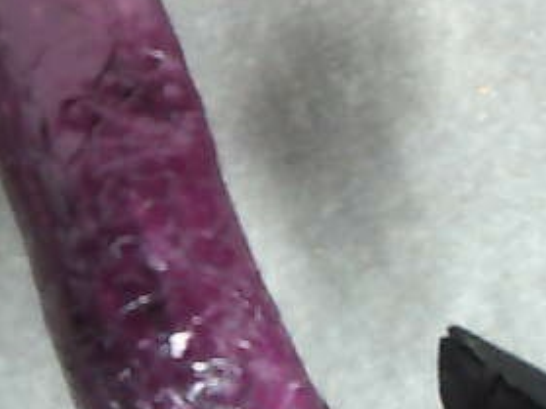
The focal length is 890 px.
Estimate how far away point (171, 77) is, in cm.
13.5
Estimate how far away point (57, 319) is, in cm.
13.3
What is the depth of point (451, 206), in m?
0.184
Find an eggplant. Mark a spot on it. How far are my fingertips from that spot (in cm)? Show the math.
Where the fingertips would meet: at (168, 360), depth ≈ 13.3 cm
Eggplant: at (145, 298), depth ≈ 12.4 cm
Forward = object depth - fingertip depth = 12.4 - 13.3 = -0.9 cm
Right of the fingertips ≈ -0.3 cm
Down from the fingertips ≈ -1.0 cm
Straight-line distance = √(forward² + right² + down²) = √((-0.9)² + (-0.3)² + (-1.0)²) = 1.4 cm
